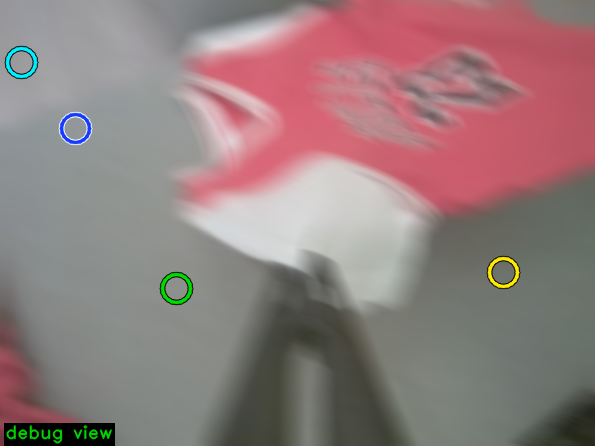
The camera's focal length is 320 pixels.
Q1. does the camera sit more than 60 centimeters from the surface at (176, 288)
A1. No

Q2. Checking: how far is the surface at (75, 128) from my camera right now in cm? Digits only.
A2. 33.9

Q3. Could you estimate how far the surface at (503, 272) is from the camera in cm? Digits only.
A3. 30.5

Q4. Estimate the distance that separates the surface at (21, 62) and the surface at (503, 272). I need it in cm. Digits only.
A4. 110.8

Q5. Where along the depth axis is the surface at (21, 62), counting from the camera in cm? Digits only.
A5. 79.6

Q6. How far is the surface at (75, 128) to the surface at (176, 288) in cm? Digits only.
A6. 21.0

